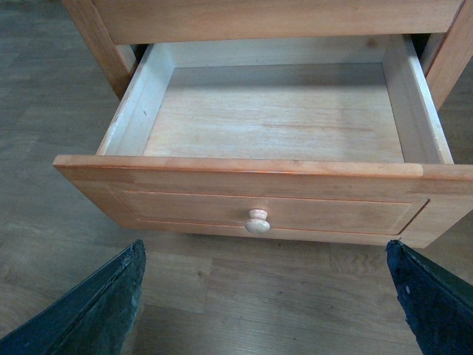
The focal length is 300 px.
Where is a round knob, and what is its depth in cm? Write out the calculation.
Pixel: (256, 225)
Edges: (257, 209), (257, 232)
Span in pixels = 232 − 209 = 23 px
Actual span ≈ 2.2 cm
Depth = focal length × actual span ÷ span in pixels = 300 × 2.2 ÷ 23 = 28.7 cm
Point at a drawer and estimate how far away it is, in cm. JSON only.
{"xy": [315, 132], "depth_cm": 39.0}
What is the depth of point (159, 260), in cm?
62.7
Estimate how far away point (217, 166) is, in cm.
24.1
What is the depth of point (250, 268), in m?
0.597
